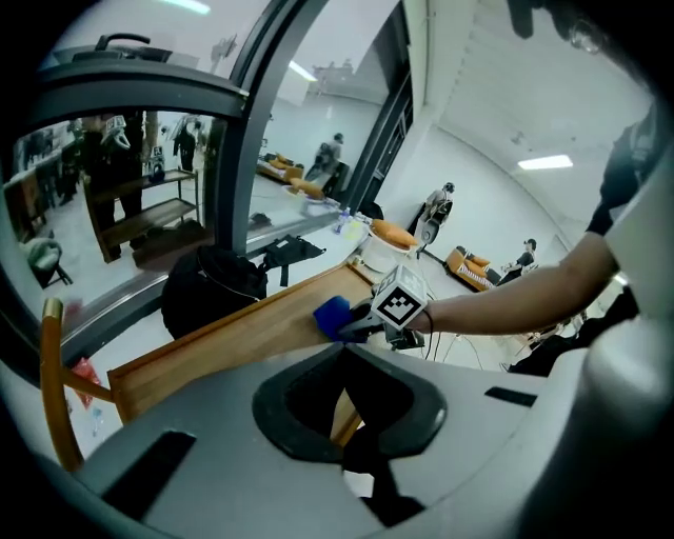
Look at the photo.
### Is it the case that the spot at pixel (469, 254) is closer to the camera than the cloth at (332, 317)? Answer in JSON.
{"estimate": false}

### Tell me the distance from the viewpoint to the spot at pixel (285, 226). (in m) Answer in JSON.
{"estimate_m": 1.10}

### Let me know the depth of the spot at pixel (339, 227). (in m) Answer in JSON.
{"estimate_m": 1.45}

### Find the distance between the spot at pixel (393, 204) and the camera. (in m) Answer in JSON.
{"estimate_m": 2.83}

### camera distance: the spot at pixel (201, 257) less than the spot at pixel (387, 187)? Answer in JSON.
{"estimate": true}

